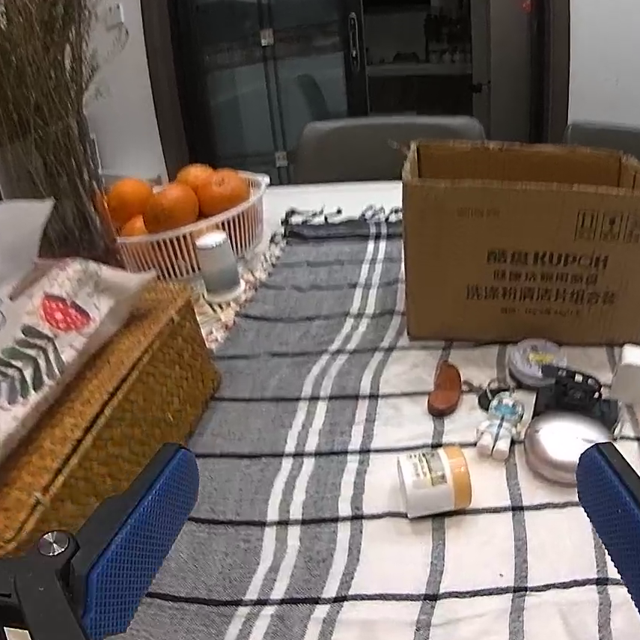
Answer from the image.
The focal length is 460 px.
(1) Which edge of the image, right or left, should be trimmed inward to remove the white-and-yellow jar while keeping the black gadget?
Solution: Left.
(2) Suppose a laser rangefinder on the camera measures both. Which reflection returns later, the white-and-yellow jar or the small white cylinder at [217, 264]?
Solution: The small white cylinder.
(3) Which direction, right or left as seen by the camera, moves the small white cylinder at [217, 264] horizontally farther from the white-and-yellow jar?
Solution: Left.
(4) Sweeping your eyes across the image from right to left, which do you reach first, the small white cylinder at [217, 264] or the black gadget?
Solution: The black gadget.
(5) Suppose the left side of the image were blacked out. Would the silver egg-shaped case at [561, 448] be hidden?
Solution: No.
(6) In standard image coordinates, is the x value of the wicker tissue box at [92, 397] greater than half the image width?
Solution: No.
